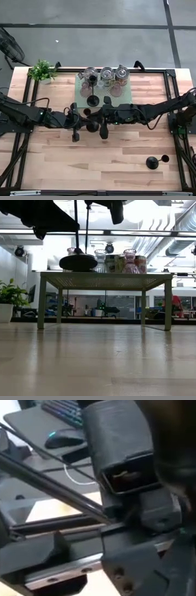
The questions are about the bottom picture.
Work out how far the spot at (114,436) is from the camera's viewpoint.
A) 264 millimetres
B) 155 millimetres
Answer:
B
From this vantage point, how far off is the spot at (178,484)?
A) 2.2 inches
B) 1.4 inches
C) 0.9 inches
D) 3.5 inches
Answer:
D
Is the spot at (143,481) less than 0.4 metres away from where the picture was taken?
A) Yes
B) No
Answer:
A
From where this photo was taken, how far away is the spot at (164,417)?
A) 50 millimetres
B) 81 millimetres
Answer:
B
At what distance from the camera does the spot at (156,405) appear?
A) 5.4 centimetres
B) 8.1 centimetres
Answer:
B
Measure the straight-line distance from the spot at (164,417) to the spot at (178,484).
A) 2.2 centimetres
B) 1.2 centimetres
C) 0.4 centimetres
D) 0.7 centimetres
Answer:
A
